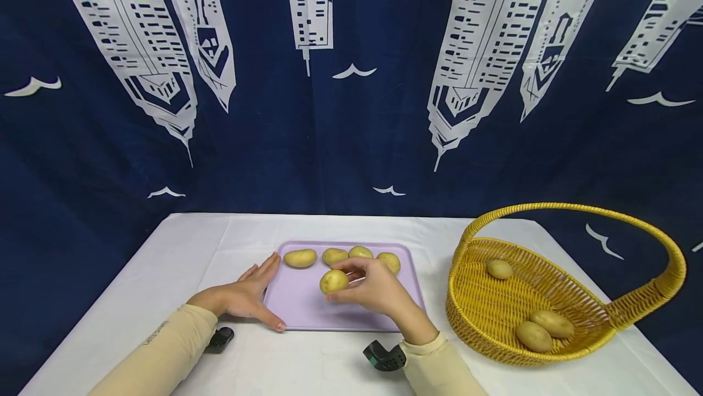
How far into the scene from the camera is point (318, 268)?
22.30 inches

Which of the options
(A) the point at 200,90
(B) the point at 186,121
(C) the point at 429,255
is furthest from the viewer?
(C) the point at 429,255

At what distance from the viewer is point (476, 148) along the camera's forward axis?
0.560m

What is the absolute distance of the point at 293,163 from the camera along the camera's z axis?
0.589 metres

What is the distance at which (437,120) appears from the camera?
1.724 ft

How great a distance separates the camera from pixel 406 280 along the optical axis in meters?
0.539

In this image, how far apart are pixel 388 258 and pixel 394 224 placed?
0.549 feet

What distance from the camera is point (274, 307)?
18.90 inches

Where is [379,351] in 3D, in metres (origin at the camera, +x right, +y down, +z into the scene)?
(0.048, 0.230, 0.355)

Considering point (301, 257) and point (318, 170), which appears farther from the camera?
point (318, 170)

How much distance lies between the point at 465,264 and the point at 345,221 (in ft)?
1.000

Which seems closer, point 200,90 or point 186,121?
point 200,90

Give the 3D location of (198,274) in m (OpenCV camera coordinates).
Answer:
(-0.303, 0.175, 0.544)

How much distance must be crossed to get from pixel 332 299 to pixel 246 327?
0.173m

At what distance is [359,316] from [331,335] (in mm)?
62

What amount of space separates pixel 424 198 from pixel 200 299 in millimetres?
543

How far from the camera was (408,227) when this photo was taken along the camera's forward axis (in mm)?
688

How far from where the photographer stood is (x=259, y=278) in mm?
498

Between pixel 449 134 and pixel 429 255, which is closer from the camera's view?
pixel 449 134

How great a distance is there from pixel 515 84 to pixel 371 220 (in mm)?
442

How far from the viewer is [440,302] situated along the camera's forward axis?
20.02 inches

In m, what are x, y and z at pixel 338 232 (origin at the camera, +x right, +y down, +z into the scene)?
(-0.015, 0.096, 0.657)

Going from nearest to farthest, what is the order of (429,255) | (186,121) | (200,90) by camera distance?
(200,90) < (186,121) < (429,255)
